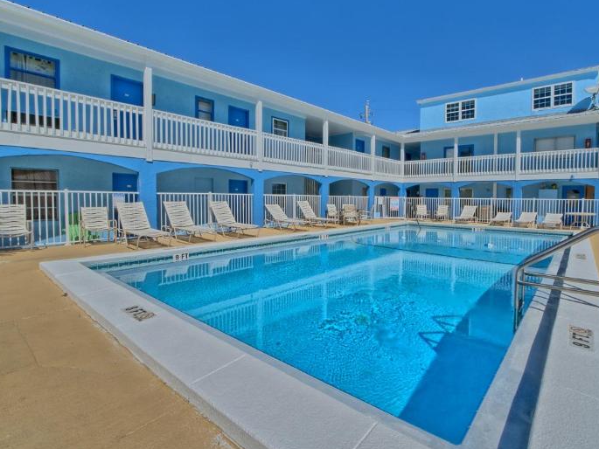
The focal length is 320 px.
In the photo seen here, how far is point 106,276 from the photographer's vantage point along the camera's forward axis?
18.9 ft

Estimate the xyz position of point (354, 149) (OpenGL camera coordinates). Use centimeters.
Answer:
(362, 471, -1969)

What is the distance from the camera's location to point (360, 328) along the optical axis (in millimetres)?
4773

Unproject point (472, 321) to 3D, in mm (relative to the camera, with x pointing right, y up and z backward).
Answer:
(2744, -1505, -4785)

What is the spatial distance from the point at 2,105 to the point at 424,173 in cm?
1828

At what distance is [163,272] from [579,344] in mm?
7095

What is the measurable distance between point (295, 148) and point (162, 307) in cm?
1108

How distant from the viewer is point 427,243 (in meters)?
11.3

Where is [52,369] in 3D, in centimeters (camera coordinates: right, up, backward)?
(-195, -117, -299)

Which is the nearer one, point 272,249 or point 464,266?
point 464,266

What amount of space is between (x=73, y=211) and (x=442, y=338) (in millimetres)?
10620

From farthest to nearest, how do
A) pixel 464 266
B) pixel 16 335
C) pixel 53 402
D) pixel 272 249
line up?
pixel 272 249 → pixel 464 266 → pixel 16 335 → pixel 53 402

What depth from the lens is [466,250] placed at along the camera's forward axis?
9842 mm

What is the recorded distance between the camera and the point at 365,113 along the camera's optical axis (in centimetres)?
3642

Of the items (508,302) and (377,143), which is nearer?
(508,302)

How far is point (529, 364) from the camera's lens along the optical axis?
103 inches

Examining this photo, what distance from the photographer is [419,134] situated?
18.9 metres

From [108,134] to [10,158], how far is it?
288cm

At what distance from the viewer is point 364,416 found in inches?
78.7

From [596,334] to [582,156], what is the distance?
1573 cm

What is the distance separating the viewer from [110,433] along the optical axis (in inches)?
84.3

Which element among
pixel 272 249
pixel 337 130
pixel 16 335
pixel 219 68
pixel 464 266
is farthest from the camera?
pixel 337 130

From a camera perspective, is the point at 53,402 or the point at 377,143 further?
the point at 377,143
